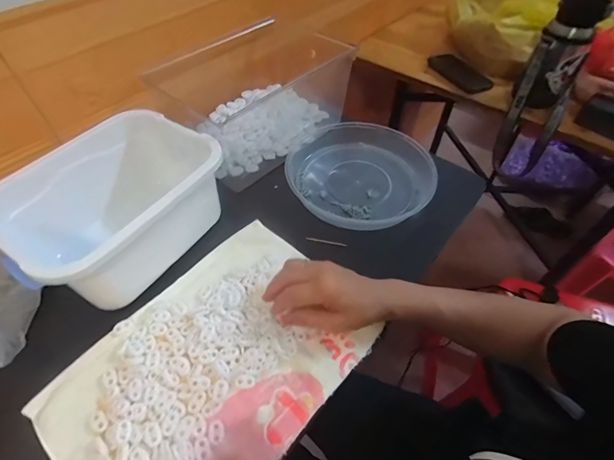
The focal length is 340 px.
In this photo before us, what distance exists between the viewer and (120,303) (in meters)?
0.431

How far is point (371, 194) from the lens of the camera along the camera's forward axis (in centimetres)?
56.1

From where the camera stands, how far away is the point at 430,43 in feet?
3.322

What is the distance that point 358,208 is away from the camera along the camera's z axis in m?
0.540

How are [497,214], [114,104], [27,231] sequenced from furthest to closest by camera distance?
[497,214] > [114,104] > [27,231]

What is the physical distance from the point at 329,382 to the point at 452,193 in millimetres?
421

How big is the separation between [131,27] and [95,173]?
216mm

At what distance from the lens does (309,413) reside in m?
0.352

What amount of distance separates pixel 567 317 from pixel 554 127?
1.578 ft

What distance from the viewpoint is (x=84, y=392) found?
0.370 metres

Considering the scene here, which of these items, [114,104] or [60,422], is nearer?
[60,422]

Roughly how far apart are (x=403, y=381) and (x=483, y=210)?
0.839m

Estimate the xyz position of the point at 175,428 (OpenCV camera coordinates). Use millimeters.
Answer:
(-130, 197, 341)

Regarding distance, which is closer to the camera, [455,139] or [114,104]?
[114,104]

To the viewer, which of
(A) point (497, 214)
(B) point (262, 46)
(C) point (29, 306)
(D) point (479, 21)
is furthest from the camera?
(A) point (497, 214)

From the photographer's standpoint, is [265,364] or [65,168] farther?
[65,168]

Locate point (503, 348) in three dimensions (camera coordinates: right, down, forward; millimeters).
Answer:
(222, 135, 389)

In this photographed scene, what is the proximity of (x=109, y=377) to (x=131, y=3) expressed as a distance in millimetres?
485

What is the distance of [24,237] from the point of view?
0.435 m

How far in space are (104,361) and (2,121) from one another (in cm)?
34.3

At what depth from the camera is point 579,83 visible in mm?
724

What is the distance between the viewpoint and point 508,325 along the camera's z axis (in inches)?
15.03

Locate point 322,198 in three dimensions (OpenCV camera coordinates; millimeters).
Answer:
(26, -49, 551)
